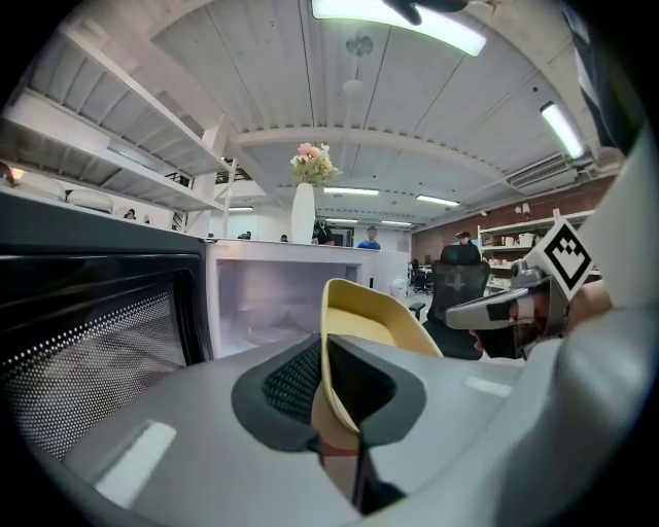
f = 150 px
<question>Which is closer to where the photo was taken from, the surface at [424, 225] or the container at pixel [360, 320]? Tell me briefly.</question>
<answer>The container at pixel [360, 320] is closer.</answer>
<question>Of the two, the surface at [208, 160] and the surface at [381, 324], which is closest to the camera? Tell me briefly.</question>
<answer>Pretty sure it's the surface at [381, 324].</answer>
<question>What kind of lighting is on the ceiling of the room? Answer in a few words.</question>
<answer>Bright, long white light fixtures</answer>
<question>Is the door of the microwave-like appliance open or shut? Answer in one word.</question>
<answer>Open</answer>
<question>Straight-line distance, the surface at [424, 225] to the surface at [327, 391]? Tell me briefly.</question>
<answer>About 522.2 cm, straight-line.</answer>
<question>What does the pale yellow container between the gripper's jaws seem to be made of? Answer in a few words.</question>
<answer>Smooth plastic</answer>
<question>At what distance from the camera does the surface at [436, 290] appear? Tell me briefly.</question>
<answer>Roughly 121.0 cm from the viewpoint.</answer>
